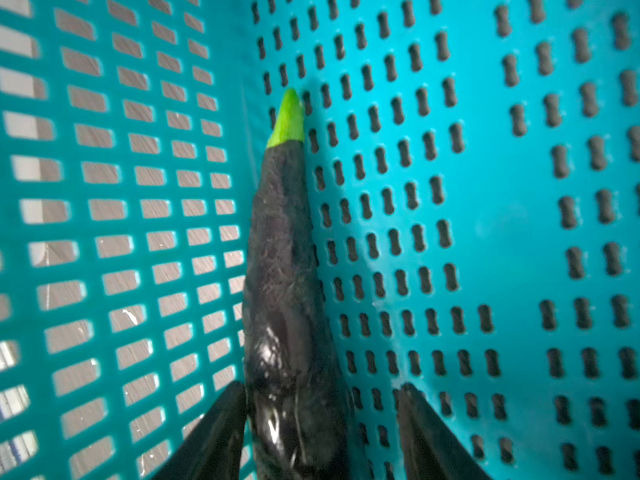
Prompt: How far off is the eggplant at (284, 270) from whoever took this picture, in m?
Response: 0.102

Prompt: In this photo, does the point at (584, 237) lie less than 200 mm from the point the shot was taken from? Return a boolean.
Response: true

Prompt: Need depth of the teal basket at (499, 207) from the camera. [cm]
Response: 9.0

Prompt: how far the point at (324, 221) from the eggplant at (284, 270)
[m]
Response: 0.031

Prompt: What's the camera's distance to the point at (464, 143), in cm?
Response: 9.4

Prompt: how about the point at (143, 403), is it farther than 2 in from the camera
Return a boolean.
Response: true

